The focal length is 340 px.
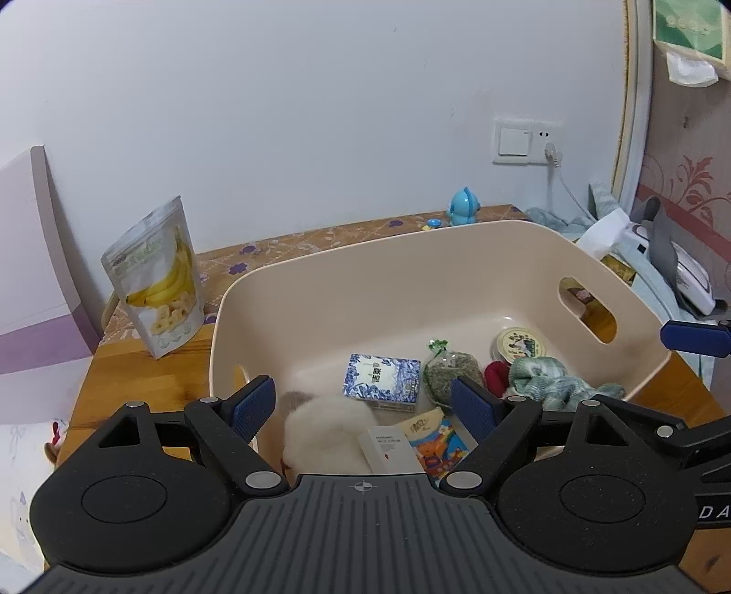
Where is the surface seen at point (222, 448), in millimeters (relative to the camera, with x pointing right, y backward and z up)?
(-34, -71, -36)

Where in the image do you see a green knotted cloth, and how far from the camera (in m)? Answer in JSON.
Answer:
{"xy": [548, 382], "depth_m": 0.195}

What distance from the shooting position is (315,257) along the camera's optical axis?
26.8 centimetres

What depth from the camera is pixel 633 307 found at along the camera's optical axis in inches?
8.03

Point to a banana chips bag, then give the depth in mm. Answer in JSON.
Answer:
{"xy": [156, 274], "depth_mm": 314}

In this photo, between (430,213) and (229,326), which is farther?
(430,213)

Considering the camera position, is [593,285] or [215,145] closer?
[593,285]

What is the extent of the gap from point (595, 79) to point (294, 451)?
835 mm

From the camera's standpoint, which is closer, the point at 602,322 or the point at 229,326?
the point at 229,326

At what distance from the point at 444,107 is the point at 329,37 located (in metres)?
0.219

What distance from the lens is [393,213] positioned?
1.921ft

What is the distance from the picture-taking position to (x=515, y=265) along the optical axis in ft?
1.053

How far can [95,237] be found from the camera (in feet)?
1.506

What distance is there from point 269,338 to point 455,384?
0.191 m

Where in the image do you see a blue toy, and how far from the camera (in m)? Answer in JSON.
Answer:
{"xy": [464, 208], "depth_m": 0.506}

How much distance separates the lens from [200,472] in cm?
5.9

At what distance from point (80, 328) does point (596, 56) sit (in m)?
1.136

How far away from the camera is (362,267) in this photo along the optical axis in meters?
0.285

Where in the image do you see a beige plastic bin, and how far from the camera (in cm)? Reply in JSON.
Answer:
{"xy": [366, 274], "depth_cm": 29.0}

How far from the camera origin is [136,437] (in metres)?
0.079

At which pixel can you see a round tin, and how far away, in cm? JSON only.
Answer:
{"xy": [521, 345], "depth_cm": 30.2}

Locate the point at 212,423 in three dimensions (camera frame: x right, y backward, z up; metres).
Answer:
(-0.041, -0.082, -0.034)

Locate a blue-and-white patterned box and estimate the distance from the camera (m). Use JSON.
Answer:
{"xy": [382, 377], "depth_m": 0.284}
